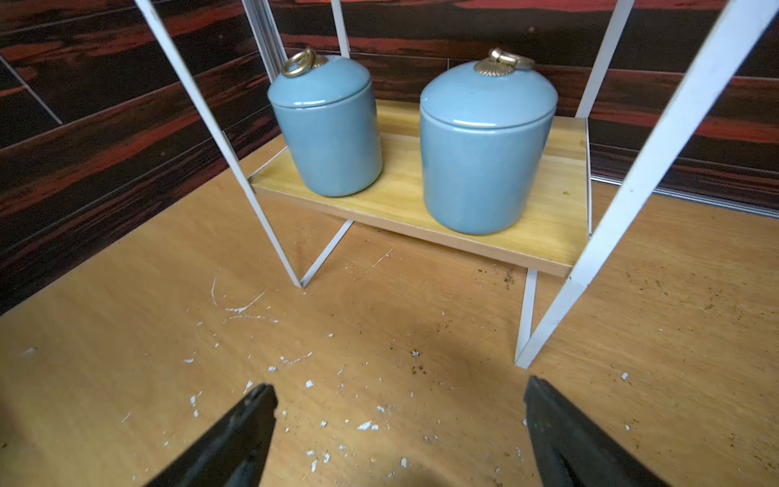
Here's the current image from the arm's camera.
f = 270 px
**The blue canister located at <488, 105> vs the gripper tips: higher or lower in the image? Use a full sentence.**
In the image, the blue canister located at <488, 105> appears higher than the gripper tips.

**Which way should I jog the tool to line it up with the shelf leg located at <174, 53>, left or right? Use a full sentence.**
From the hand's current position, the shelf leg located at <174, 53> is to the left.

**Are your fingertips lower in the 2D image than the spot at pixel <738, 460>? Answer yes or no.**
No.

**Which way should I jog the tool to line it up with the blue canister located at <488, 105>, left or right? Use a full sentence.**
From the hand's current position, the blue canister located at <488, 105> is to the right.

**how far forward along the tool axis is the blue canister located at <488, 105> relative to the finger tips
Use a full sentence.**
The axial distance from the jaws to the blue canister located at <488, 105> is 3.6 inches.

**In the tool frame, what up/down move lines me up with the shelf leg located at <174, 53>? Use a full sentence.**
The gripper's vertical error to the shelf leg located at <174, 53>, expressed in its own frame, is 4.4 inches up.

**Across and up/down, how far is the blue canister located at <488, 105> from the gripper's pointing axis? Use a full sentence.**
The alignment correction needed for the blue canister located at <488, 105> in the gripper's frame is 1.8 inches right and 3.3 inches up.

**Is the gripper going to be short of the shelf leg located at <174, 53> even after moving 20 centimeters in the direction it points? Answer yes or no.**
no

